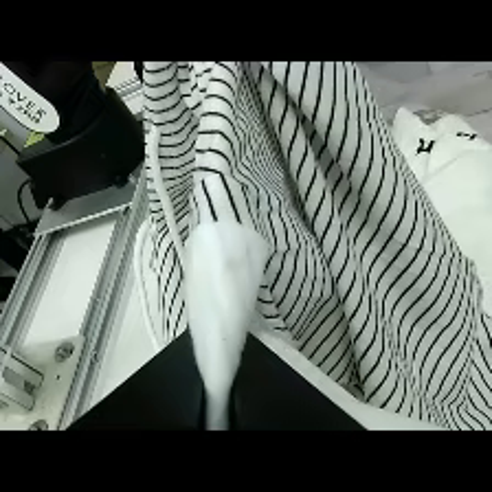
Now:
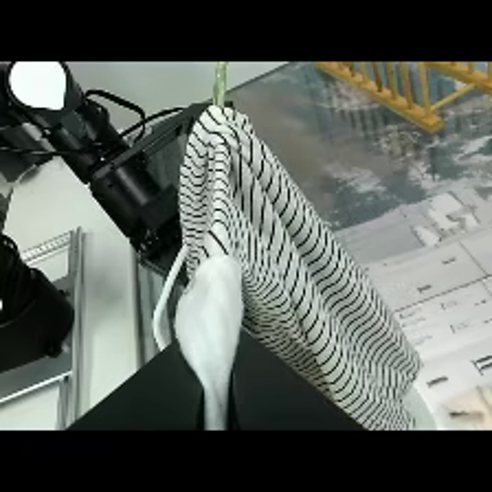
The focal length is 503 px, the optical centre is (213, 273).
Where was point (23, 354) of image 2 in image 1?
[89, 180]
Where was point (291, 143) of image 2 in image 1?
out of view
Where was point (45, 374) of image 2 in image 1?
[108, 203]
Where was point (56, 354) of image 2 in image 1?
[121, 184]
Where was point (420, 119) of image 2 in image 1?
out of view
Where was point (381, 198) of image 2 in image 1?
out of view
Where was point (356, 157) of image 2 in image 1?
out of view
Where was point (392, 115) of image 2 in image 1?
out of view
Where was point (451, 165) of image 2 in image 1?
out of view
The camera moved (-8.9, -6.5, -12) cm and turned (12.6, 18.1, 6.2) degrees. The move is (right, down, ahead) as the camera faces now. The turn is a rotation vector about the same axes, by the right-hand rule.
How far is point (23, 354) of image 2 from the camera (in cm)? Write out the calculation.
Same point in image 1: (89, 180)
Lens distortion: small
Corrected for the turn = (89, 180) rotated by (-12.6, -18.1, -6.2) degrees = (-102, 312)
Disparity in x = -102 - 23 = -125 px
Pixels from centre = -102 - 213 = -315 px
Depth = (focal length * move right - pixels from centre * move ahead) / disparity = (503 * (-8.9) - (-315) * (-12)) / (-125) = (-4476.7 - 3780) / (-125) = -8256.7 / (-125) = 66.1 cm
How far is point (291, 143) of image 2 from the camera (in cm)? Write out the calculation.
Same point in image 1: out of view, so can't triangulate
Depth by eye ≈ 86.2 cm
